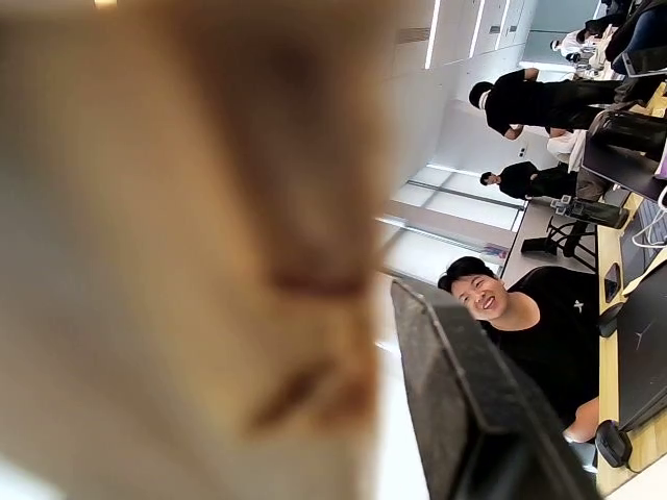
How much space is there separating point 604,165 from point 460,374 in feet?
3.309

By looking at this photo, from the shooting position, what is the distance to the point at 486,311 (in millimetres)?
1092

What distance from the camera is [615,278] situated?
0.948m

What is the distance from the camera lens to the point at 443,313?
6.9cm

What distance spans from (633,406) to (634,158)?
0.641m

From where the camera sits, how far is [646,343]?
60.6 cm

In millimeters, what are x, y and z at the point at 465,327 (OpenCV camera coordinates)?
(27, 12, 65)

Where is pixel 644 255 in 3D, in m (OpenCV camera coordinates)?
(0.788, -0.032, 0.796)

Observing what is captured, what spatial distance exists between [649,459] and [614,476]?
0.338 ft

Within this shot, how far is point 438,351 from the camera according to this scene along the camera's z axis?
6.5 centimetres

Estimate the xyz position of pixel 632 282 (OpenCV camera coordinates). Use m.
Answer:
(0.771, 0.037, 0.814)

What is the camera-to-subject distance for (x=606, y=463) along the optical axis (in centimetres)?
61.4

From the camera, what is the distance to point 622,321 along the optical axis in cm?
74.5

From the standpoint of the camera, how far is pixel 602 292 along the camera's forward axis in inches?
40.29

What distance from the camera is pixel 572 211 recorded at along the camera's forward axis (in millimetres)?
1152
